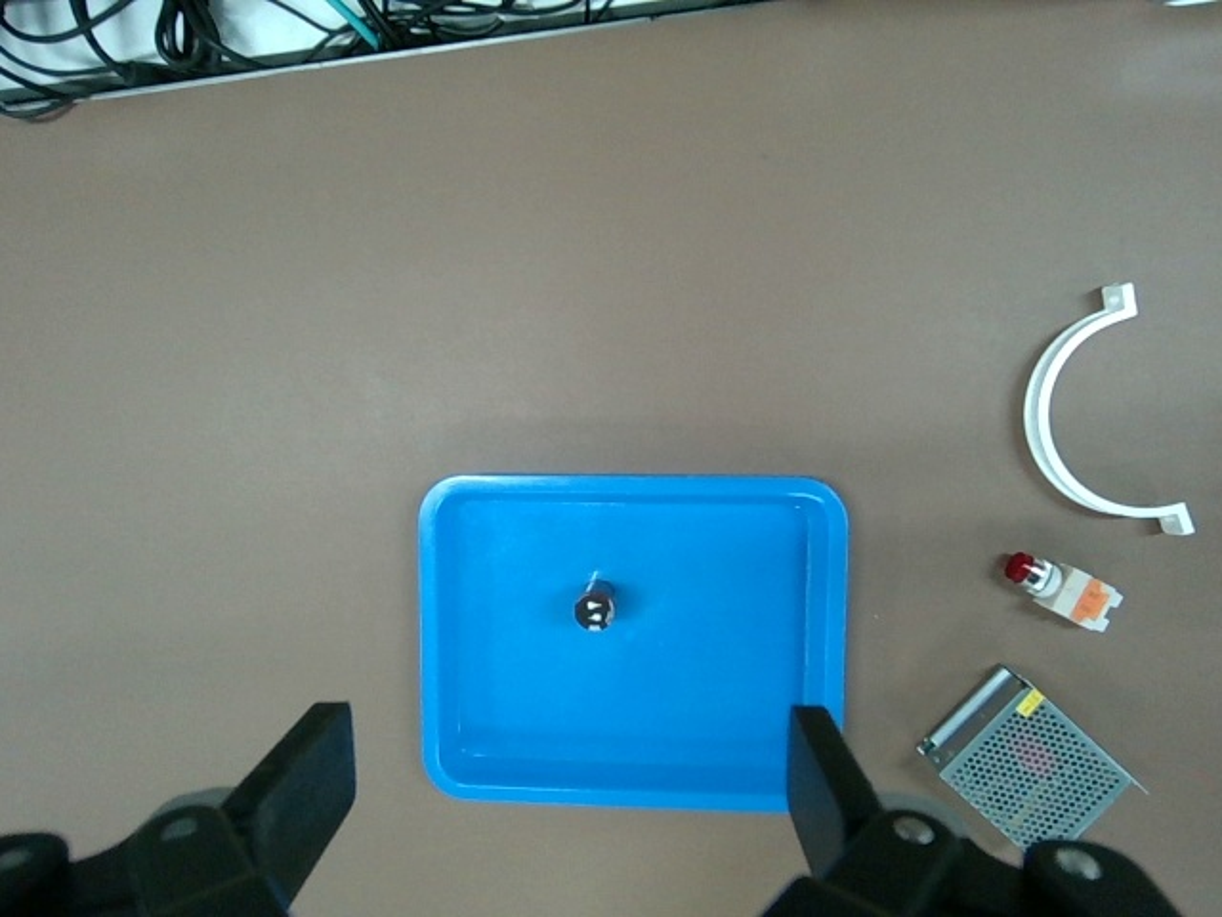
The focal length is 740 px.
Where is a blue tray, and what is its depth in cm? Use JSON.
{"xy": [659, 707], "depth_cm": 61.1}
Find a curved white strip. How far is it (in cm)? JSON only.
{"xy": [1117, 310], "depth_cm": 55.7}
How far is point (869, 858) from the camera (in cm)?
9.9
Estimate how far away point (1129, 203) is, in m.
0.570
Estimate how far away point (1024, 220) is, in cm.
57.5
